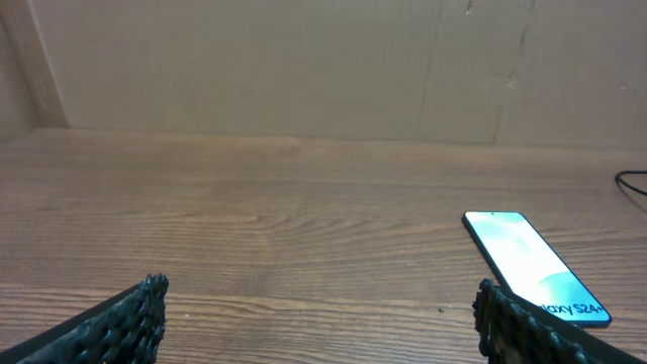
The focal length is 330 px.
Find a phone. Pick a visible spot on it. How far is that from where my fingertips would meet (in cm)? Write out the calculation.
Where the fingertips would meet: at (321, 299), depth ≈ 9.5 cm
Phone: at (529, 267), depth ≈ 33.0 cm
Ahead = object depth - fingertip depth = 33.0 - 9.5 = 23.5 cm
Right of the fingertips ≈ 20.9 cm
Down from the fingertips ≈ 5.2 cm
Straight-line distance = sqrt(ahead^2 + right^2 + down^2) = sqrt(23.5^2 + 20.9^2 + 5.2^2) = 31.9 cm
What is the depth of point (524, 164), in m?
0.548
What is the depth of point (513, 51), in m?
0.543
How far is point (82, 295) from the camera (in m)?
0.294
